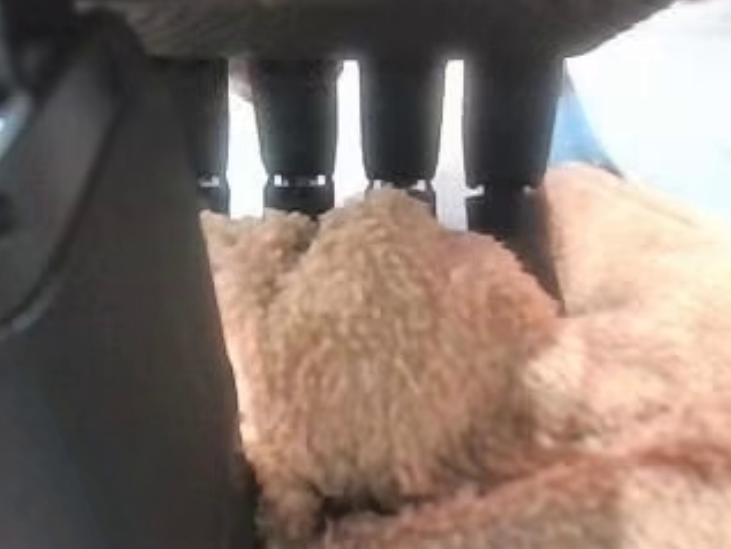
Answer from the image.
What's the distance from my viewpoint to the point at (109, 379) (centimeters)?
5.7 cm
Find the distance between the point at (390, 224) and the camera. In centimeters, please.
7.7 cm
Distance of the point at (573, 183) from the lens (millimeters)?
115 mm
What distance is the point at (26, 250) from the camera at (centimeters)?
4.9 cm
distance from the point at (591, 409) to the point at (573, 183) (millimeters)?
53 mm
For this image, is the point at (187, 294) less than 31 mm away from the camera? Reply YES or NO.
NO
